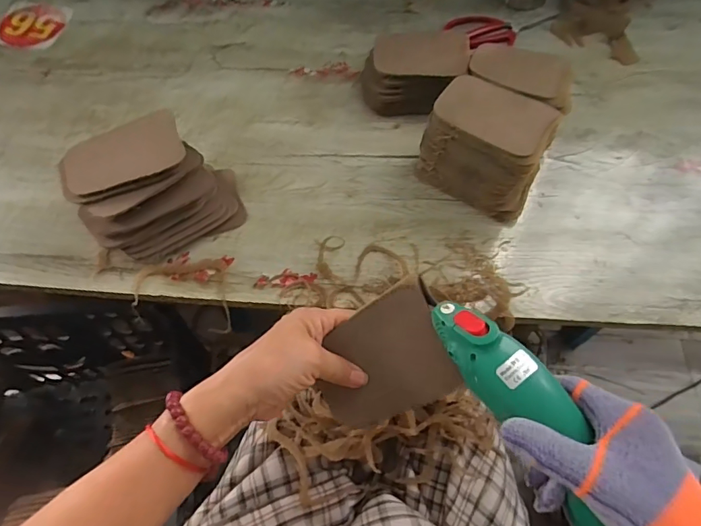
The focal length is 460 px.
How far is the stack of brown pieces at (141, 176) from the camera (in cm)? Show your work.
Edge pixels: (88, 231), (232, 171)
Real size ≈ 16.6 cm
Size in pixels = √((232 - 88)² + (231 - 171)²) = 156 px
Distance from the camera = focal length · real size / size in pixels = 460 · 16.6 / 156 = 48.9 cm
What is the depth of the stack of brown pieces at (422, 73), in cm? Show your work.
Edge pixels: (362, 72), (467, 72)
Real size ≈ 14.2 cm
Size in pixels = 467 - 362 = 105 px
Distance from the camera = focal length · real size / size in pixels = 460 · 14.2 / 105 = 62.2 cm
